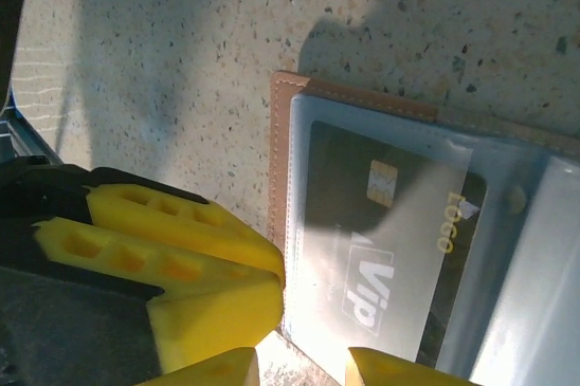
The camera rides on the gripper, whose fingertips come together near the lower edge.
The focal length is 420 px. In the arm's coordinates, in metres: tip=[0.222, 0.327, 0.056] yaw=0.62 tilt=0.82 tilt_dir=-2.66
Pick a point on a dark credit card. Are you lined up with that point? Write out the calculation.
Dark credit card: at (392, 218)
Going straight down, the gripper lands at: (393, 307)
Offset right in the image: about -0.002 m
Offset up in the image: about 0.026 m
Image right, in the arm's axes = (cos(yaw), sin(yaw)) = (cos(0.62), sin(0.62)) = (0.814, 0.581)
Image up, in the arm's axes = (-sin(yaw), cos(yaw)) = (-0.581, 0.814)
Move = offset right * image right + offset up * image up = -0.002 * (0.814, 0.581) + 0.026 * (-0.581, 0.814) = (-0.017, 0.020) m
Target = tip + move = (0.222, 0.327) + (-0.017, 0.020) = (0.205, 0.347) m
Distance to move = sqrt((-0.017)^2 + 0.020^2) = 0.026 m
Lined up (within 0.02 m)? 0.026 >= 0.02, so no
